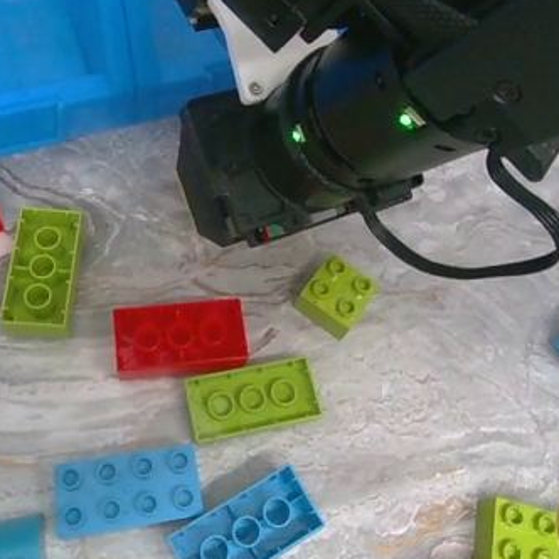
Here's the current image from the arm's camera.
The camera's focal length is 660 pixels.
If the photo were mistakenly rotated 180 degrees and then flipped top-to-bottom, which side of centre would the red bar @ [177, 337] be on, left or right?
Right.
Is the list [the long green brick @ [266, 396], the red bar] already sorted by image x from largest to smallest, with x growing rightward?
Yes.
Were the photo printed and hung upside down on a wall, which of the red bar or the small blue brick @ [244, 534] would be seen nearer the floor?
The red bar.
